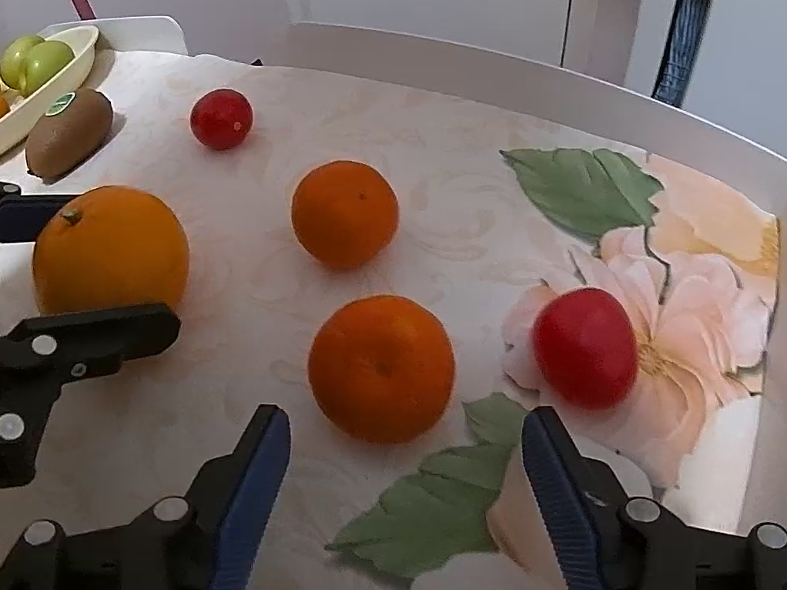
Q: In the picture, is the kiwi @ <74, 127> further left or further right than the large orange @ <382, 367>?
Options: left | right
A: left
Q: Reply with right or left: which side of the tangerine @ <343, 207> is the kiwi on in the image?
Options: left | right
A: left
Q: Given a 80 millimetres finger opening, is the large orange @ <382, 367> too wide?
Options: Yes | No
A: No
